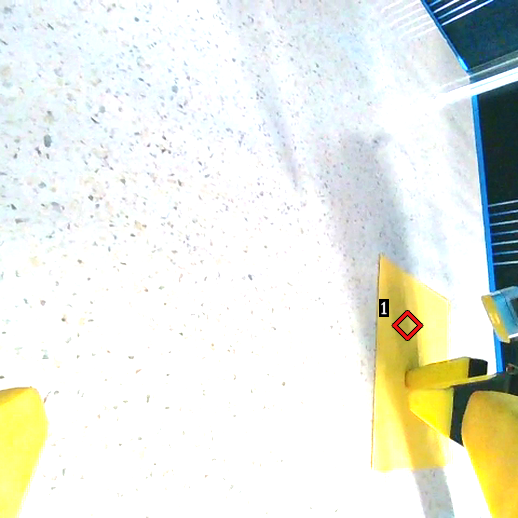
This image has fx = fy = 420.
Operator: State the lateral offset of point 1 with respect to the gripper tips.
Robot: 158 mm right.
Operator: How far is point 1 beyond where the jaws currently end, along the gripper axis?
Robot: 286 mm.
